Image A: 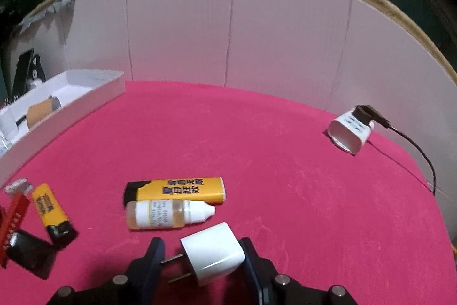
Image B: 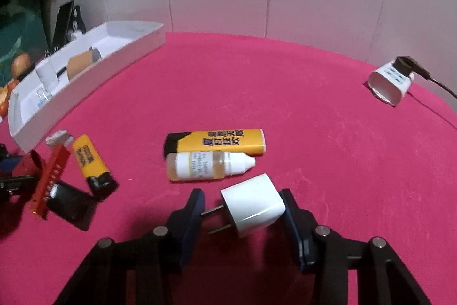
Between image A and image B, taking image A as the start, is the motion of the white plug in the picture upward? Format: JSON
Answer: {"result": "yes"}
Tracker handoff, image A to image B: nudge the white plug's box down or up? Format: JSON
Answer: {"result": "up"}
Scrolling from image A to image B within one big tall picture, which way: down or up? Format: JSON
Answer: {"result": "down"}
